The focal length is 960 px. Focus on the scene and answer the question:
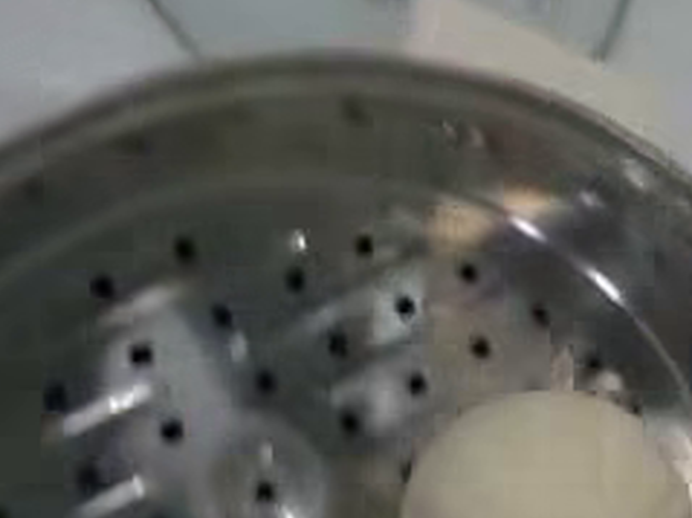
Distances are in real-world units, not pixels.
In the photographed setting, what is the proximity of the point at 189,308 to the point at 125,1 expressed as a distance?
228 millimetres

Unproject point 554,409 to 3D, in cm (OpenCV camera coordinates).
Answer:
(5.2, 3.7, 23.1)

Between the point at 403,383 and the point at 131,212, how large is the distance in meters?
0.093

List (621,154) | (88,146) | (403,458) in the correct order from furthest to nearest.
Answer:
1. (403,458)
2. (621,154)
3. (88,146)

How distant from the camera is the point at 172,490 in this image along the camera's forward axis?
10.78 inches

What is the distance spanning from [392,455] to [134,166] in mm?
110

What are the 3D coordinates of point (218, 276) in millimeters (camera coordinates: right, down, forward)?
(-36, 6, 292)

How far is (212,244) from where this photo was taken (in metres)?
0.294

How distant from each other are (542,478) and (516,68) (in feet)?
0.383

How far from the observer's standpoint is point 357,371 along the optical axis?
0.294 m

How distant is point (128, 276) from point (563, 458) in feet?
0.443

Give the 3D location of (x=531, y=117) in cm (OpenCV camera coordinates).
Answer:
(5.0, -3.8, 25.5)

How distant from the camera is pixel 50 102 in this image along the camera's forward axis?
17.68 inches

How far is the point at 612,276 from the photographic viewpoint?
29.8 centimetres

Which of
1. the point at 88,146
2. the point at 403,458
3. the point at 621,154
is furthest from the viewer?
the point at 403,458

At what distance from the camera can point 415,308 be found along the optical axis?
11.95 inches

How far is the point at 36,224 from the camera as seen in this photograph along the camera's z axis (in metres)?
0.268

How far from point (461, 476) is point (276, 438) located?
0.074 metres

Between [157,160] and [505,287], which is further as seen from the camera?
[505,287]

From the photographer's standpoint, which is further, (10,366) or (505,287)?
(505,287)

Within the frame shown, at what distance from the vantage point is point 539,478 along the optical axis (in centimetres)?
22.1

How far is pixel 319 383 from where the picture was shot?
290 millimetres

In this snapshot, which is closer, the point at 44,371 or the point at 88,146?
the point at 88,146
